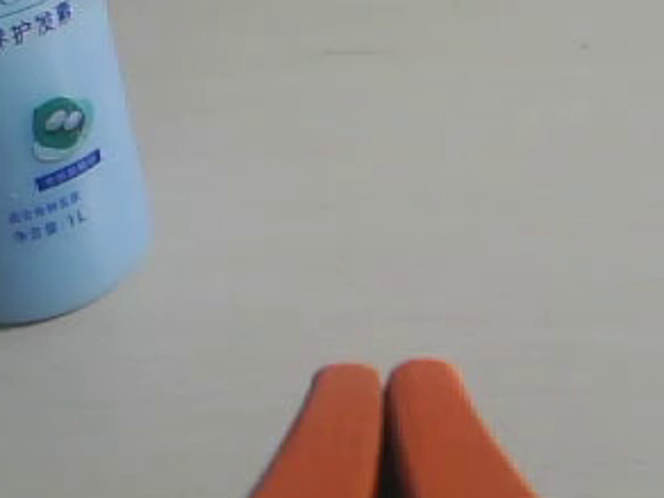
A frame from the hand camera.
[INFO] est. distance point (578, 153) to point (64, 405) (centimetres): 23
[INFO] est. distance point (67, 48) to point (185, 460) (centimetres): 14
[INFO] est. distance point (64, 369) to point (358, 28) (centimetres): 27
[INFO] point (358, 28) z distance from camera (centimetres): 59
[INFO] lens-to-point (64, 405) distance (centimetres): 39
[INFO] camera-to-point (480, 92) distance (centimetres): 52
